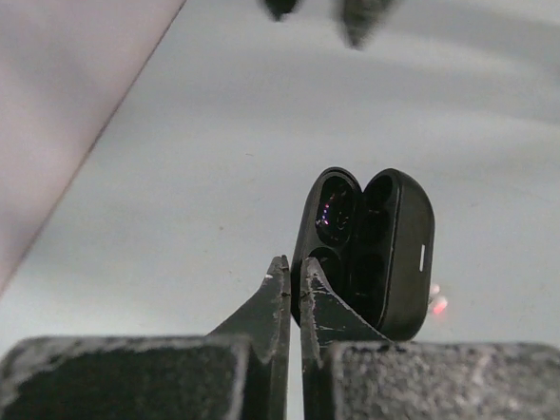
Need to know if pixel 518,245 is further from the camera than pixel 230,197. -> nope
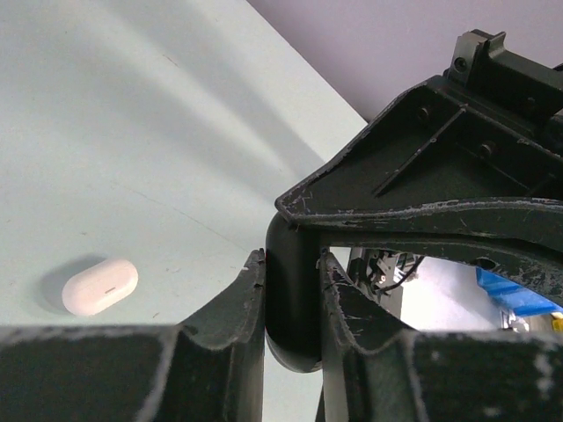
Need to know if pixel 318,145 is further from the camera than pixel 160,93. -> yep
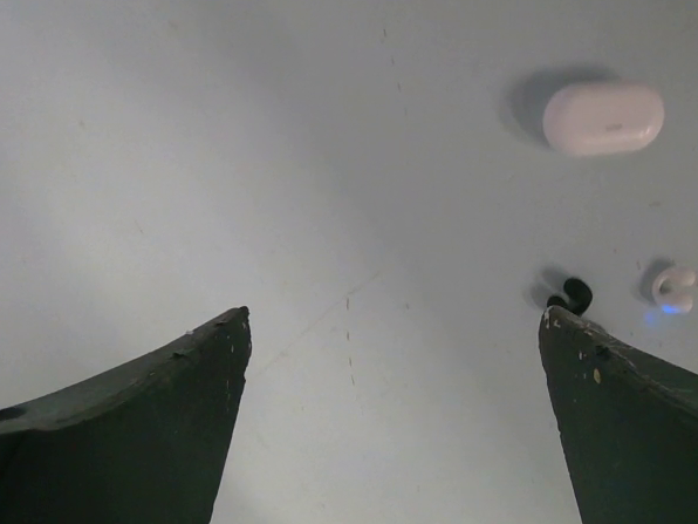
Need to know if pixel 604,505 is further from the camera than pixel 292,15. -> nope
